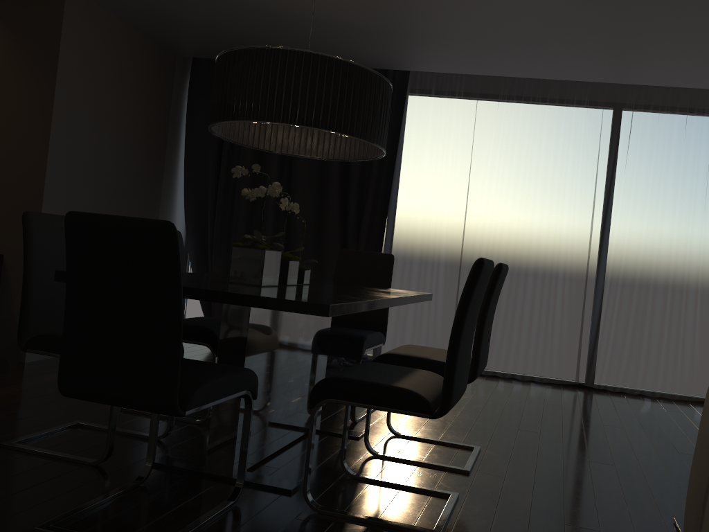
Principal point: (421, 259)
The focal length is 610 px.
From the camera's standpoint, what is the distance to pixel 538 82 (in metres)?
5.39

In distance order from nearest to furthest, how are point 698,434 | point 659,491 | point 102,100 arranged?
point 698,434 → point 659,491 → point 102,100

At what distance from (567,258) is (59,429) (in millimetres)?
3902

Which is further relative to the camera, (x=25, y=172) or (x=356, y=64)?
(x=25, y=172)

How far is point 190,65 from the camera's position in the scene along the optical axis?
5.57 m

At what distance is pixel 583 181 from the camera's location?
5.28 m

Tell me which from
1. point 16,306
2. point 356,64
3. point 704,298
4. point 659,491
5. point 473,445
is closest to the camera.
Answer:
point 356,64

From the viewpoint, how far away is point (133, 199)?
4.94 metres

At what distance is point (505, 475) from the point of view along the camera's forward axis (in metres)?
2.78

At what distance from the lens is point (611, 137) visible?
526 cm

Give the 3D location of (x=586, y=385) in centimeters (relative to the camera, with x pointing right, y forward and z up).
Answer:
(142, 525, -108)

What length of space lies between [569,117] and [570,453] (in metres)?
3.12

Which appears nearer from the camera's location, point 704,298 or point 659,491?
point 659,491

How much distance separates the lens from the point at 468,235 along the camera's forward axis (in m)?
5.39

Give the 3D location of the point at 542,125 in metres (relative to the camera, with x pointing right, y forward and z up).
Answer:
(1.07, 5.38, 1.19)

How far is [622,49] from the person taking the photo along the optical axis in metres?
4.10

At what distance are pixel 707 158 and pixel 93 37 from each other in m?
4.84

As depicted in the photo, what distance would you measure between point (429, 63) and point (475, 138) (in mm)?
876

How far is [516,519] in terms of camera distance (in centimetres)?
229

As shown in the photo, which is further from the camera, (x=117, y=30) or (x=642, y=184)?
(x=642, y=184)

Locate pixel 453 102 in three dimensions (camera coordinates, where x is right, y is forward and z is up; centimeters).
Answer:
(28, 540, 140)

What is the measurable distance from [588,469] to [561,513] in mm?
669

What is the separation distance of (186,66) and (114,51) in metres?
1.01
